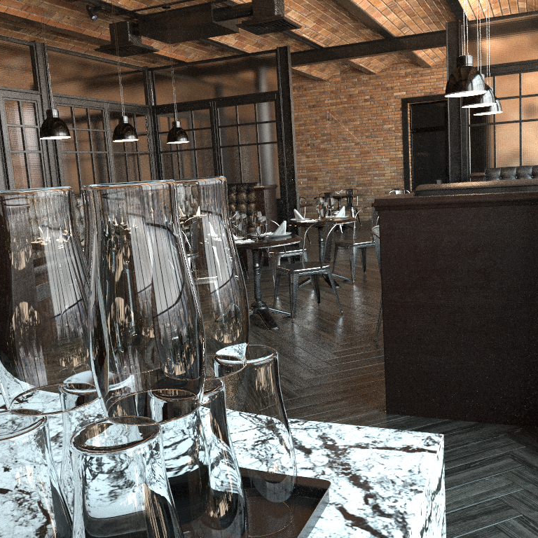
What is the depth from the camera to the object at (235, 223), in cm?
565.7
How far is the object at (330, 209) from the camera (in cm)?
698.5
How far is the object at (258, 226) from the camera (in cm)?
537.0
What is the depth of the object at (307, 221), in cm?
699.1
